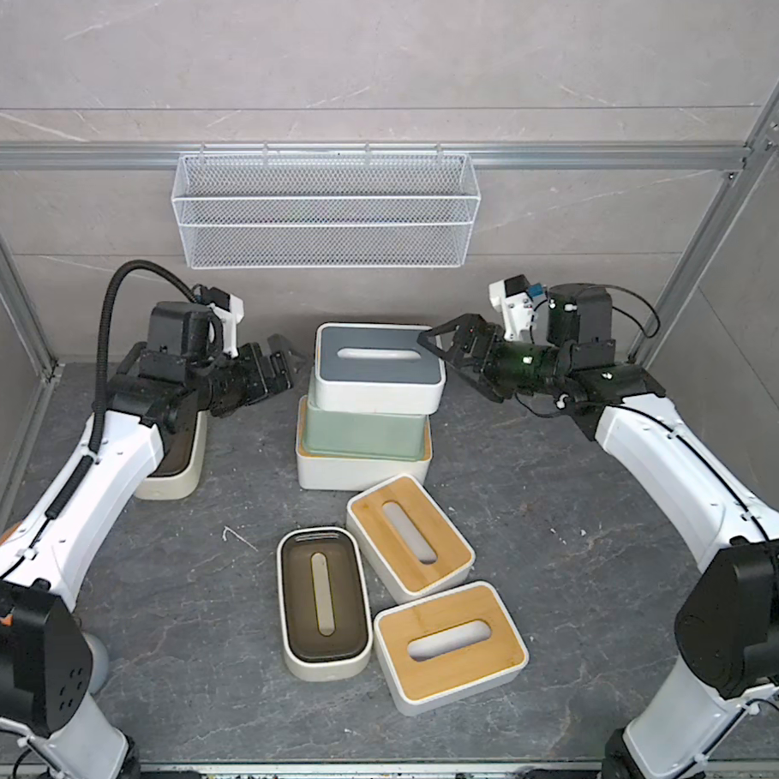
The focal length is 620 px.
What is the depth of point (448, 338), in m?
0.751
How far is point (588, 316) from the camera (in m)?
0.653
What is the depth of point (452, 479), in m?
1.058
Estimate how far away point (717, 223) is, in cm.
101.0
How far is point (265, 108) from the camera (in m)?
0.897
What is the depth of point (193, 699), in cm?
83.3
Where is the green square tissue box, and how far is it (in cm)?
(356, 434), 104.9 cm
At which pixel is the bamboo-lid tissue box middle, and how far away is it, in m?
(396, 527), 0.975 m
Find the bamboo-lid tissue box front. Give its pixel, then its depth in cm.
(434, 650), 85.7 cm
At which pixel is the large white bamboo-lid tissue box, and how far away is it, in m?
(329, 474), 0.995 m
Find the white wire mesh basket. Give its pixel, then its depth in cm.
(257, 220), 102.4 cm
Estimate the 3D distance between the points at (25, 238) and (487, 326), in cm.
79.6
